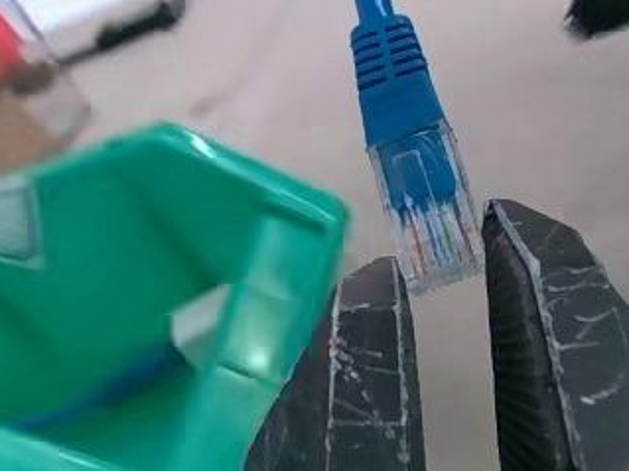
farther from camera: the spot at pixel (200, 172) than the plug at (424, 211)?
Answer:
yes
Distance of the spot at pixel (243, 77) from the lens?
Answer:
about 442mm
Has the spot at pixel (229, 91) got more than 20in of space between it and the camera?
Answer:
no
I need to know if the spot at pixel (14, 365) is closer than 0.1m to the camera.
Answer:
no
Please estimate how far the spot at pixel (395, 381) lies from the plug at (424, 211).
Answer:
about 40mm
